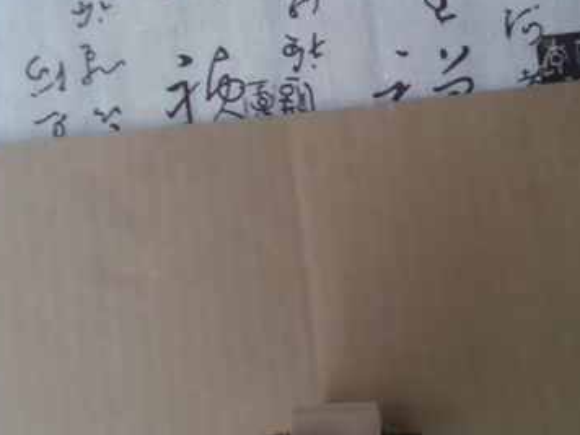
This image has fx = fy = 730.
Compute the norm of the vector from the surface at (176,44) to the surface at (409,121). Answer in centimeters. Approx. 10.0 centimeters.
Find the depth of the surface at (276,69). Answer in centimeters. Approx. 30.4 centimeters.
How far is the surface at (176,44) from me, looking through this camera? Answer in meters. Approx. 0.308 meters.
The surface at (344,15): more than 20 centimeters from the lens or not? Yes.
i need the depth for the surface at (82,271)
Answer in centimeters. Approx. 29.5 centimeters.
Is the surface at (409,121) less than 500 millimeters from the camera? Yes.
